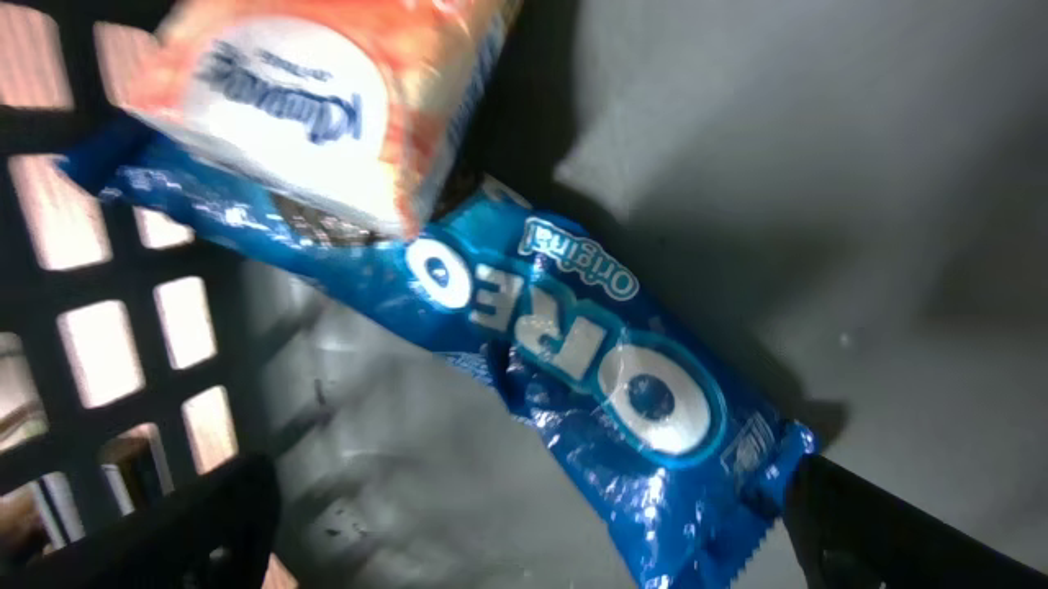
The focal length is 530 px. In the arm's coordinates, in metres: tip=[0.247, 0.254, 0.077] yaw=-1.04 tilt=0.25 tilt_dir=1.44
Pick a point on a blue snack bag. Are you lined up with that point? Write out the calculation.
Blue snack bag: pixel (503, 292)
Spot straight below the gripper: (556, 384)
Offset right in the image ≈ -0.014 m
Offset up in the image ≈ 0.024 m
Image right, in the arm's axes = (cos(yaw), sin(yaw)) = (cos(-1.04), sin(-1.04)) = (0.506, -0.862)
Image up, in the arm's axes = (-sin(yaw), cos(yaw)) = (0.862, 0.506)
Move = offset right × image right + offset up × image up = -0.014 × (0.506, -0.862) + 0.024 × (0.862, 0.506) = (0.014, 0.024) m
New position = tip + move = (0.247, 0.254) + (0.014, 0.024) = (0.261, 0.278) m
Distance to move = √(0.014² + 0.024²) = 0.028 m
Lined up (within 0.02 m)? 0.028 ≥ 0.02, so no
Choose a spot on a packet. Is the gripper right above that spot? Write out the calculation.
Packet: pixel (315, 92)
Spot straight below the gripper: (556, 384)
Offset right in the image ≈ -0.039 m
Offset up in the image ≈ 0.067 m
Image right, in the arm's axes = (cos(yaw), sin(yaw)) = (cos(-1.04), sin(-1.04)) = (0.506, -0.862)
Image up, in the arm's axes = (-sin(yaw), cos(yaw)) = (0.862, 0.506)
Move = offset right × image right + offset up × image up = -0.039 × (0.506, -0.862) + 0.067 × (0.862, 0.506) = (0.038, 0.068) m
New position = tip + move = (0.247, 0.254) + (0.038, 0.068) = (0.285, 0.322) m
Distance to move = √(0.038² + 0.068²) = 0.078 m
Lined up (within 0.02 m)? 0.078 ≥ 0.02, so no
